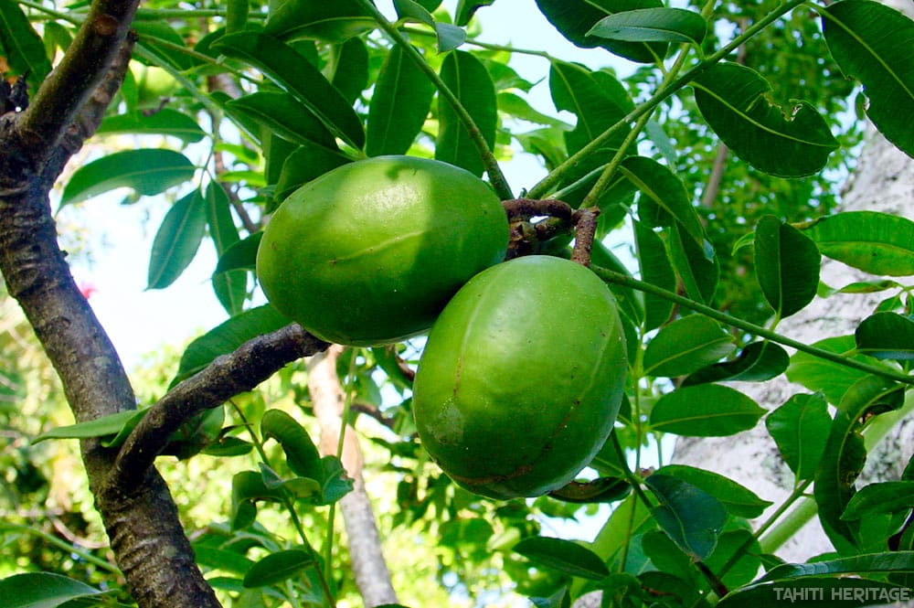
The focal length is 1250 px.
Input: How far do you reckon the pair of green fruit at (473, 304) is from the sunlit leaf at (762, 122)? Answer in m.
Output: It comes to 0.122 m.
Input: How wide is the dark shaded branch at (208, 395) where the fingers would close on it? Answer in m.
Output: 0.012 m wide.
Input: How wide is the green fruit at (379, 248) from the gripper's point of view? Answer in m.
Output: Best guess: 0.054 m.
Input: The pair of green fruit at (473, 304) — real length? Answer in m.
Output: It measures roughly 0.114 m.
